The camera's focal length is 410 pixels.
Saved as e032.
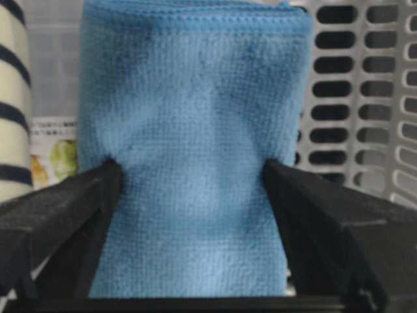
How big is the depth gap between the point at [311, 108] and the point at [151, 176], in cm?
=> 9.5 centimeters
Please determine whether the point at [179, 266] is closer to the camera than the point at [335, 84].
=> Yes
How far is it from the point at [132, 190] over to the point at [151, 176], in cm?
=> 0.9 centimeters
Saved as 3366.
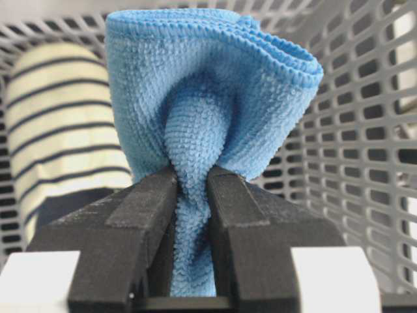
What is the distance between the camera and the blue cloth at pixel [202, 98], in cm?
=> 14.4 centimeters
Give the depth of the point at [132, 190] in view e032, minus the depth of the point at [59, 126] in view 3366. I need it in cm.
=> -18.6 centimeters
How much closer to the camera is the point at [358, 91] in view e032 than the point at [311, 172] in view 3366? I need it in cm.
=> 19.1 centimeters
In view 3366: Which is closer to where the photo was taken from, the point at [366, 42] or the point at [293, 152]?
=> The point at [366, 42]
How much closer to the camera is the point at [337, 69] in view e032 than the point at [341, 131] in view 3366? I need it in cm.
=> 14.5 centimeters
